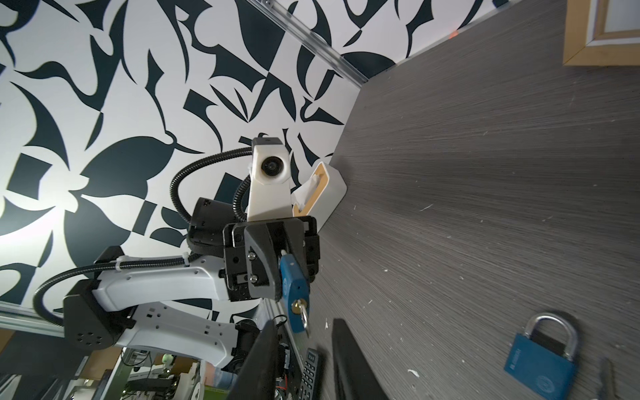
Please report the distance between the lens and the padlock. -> 14.1 cm
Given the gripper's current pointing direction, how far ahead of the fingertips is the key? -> 3.4 cm
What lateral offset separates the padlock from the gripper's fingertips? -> left by 0.6 cm
